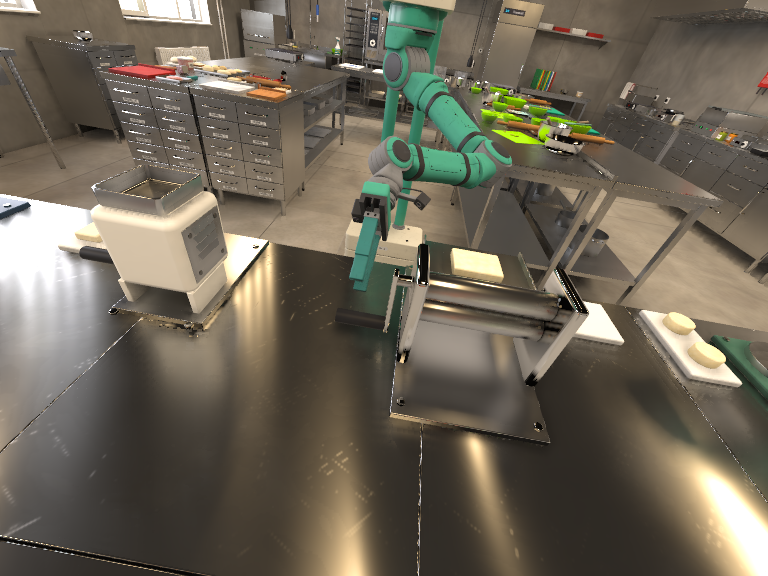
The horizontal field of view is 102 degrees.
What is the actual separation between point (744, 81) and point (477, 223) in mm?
4644

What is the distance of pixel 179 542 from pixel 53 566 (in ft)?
0.355

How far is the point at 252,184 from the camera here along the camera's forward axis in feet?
8.209

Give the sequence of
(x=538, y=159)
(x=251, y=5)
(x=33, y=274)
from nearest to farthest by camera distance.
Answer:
(x=33, y=274), (x=538, y=159), (x=251, y=5)

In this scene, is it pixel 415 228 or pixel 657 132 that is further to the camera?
pixel 657 132

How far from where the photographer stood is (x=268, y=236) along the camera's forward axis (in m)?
2.402

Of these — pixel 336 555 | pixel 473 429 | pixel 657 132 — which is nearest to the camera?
pixel 336 555

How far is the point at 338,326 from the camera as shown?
0.594 metres

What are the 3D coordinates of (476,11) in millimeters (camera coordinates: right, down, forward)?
(1739, -5198, 5894)

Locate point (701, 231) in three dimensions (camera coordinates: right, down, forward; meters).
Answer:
(3.797, -0.676, 3.750)

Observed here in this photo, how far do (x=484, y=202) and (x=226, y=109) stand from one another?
218.9cm

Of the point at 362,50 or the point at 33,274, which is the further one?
the point at 362,50

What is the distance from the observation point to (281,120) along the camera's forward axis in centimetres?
222.5

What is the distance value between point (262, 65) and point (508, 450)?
4298 millimetres

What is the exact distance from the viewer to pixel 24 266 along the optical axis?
0.605 metres

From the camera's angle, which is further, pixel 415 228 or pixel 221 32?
pixel 221 32

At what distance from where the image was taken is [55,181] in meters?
2.608

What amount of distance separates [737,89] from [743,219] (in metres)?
2.360

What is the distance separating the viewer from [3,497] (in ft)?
1.108

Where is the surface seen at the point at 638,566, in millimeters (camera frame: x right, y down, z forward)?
(298, 326, 367)

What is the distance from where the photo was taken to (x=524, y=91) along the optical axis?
19.973ft

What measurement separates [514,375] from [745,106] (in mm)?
6005

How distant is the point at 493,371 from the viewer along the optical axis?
1.791 ft
